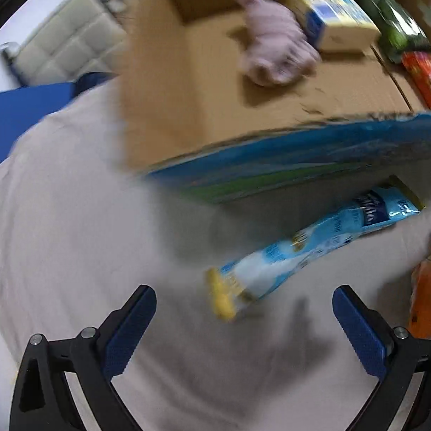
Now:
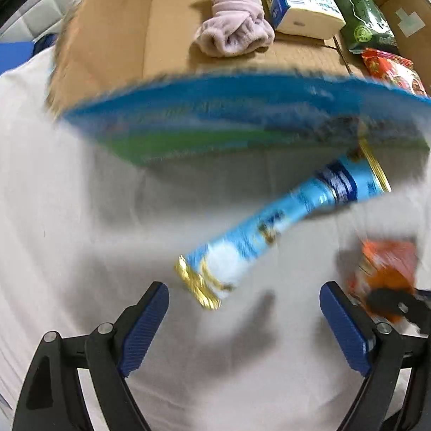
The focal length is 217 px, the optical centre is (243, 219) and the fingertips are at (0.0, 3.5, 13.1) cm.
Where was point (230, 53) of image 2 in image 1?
[282, 82]
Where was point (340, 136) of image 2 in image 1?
[401, 156]
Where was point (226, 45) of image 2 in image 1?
[277, 74]
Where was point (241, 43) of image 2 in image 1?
[291, 71]
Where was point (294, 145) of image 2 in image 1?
[359, 171]
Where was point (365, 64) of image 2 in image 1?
[408, 71]
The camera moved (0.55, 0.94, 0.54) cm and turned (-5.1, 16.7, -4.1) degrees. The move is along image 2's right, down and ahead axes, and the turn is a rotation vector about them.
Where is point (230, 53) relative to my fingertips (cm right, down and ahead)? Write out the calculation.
Match in image 1: (282, 82)
Lens distortion: too large to triangulate
Depth by eye ≈ 13.4 cm
Right of the camera ≈ -1.0 cm
Down from the camera ≈ -13.2 cm
Offset = (right, down, depth) - fingertips = (-1.0, -13.2, 13.4) - (0.0, 3.5, 13.1) = (-1.0, -16.7, 0.3) cm
Is that point where the fingertips would close? no
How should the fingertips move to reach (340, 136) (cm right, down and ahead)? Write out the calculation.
Match in image 1: (401, 156)
Lens distortion: too large to triangulate
Depth by eye ≈ 12.9 cm
Right of the camera ≈ 6.6 cm
Down from the camera ≈ -5.7 cm
Offset = (right, down, depth) - fingertips = (6.6, -5.7, 12.9) - (0.0, 3.5, 13.1) = (6.6, -9.2, -0.2) cm
Is that point where the fingertips would close? no
